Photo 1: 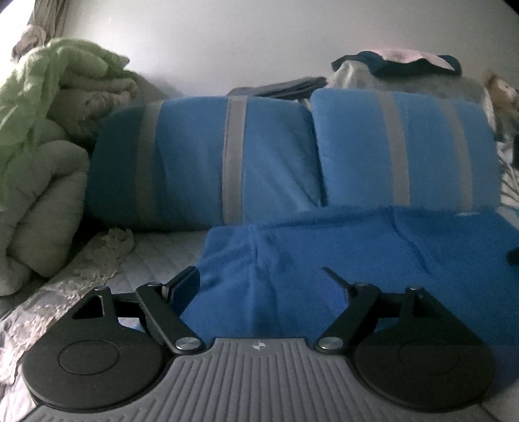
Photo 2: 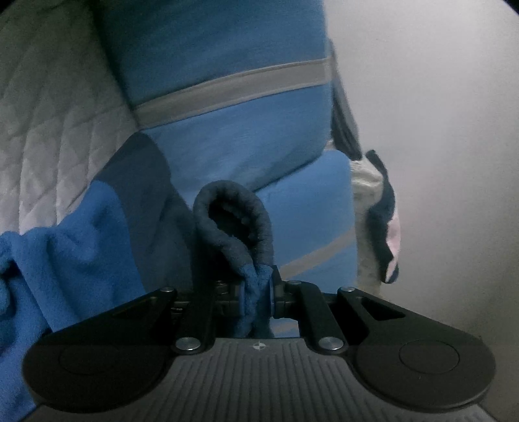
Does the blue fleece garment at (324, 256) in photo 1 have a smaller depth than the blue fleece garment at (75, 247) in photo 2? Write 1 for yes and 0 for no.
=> 0
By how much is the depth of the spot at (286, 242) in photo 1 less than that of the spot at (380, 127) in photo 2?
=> 34.5 centimetres
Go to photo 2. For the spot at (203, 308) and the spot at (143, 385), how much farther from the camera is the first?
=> 3.8 centimetres
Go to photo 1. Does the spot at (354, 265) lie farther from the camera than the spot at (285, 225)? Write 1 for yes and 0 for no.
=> 0
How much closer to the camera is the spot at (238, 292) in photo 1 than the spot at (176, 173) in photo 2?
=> 11.5 centimetres
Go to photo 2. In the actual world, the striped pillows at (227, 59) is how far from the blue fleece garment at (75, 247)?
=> 26.2 centimetres
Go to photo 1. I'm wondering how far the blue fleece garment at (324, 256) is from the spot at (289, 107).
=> 40.1 centimetres
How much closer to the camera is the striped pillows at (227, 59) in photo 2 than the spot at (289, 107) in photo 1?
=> 27.3 centimetres
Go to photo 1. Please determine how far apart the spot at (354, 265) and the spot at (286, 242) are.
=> 8.9 centimetres
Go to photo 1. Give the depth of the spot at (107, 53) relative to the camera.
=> 51.9 centimetres
